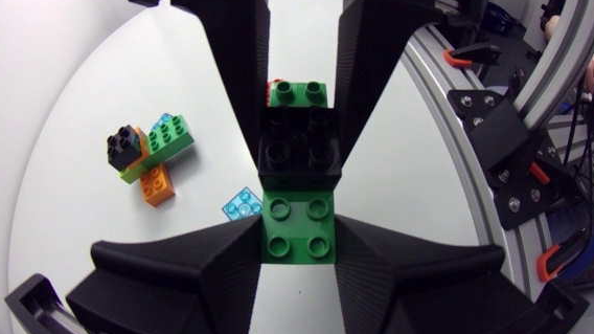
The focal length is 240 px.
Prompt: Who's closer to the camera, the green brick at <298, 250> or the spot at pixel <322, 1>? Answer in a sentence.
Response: Between the green brick at <298, 250> and the spot at pixel <322, 1>, the one more in the foreground is the green brick at <298, 250>.

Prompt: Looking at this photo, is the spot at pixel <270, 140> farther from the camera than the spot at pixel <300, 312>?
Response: No

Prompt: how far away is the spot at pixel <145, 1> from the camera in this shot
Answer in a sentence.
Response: The distance from the camera to the spot at pixel <145, 1> is 6.0 cm.

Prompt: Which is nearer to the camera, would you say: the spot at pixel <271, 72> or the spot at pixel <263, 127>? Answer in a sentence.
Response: Comparing how far the spot at pixel <271, 72> and the spot at pixel <263, 127> are from the camera, the nearer is the spot at pixel <263, 127>.

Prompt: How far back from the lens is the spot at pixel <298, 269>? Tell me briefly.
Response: The spot at pixel <298, 269> sits 18.7 cm from the camera.

